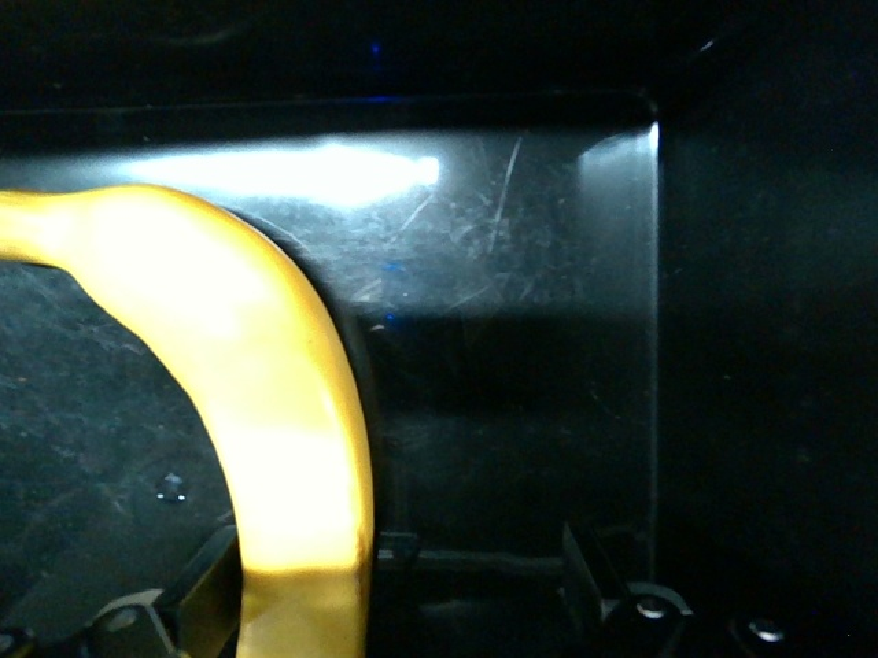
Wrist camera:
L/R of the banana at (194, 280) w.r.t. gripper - left
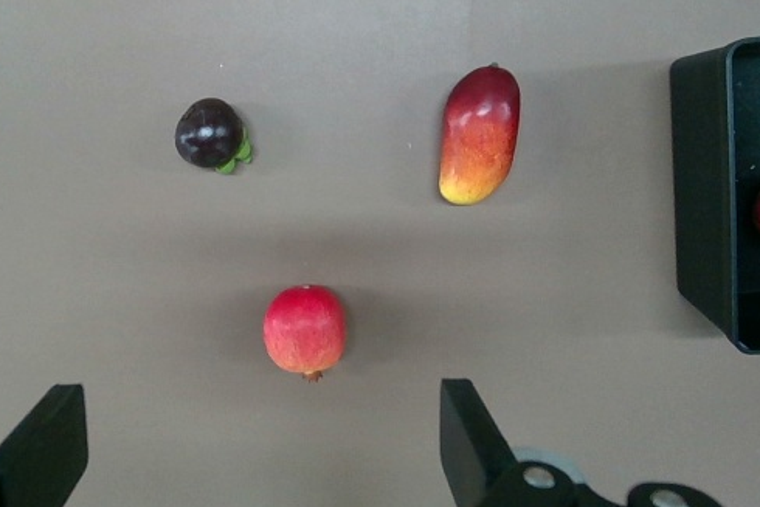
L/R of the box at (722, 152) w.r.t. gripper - right
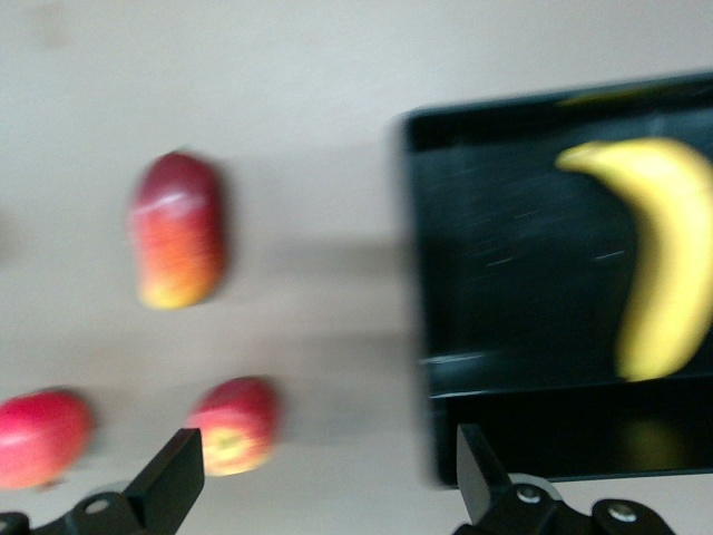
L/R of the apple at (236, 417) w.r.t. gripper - left
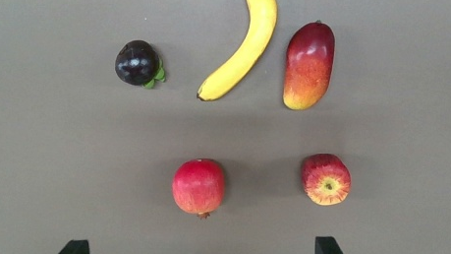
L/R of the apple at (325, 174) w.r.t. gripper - right
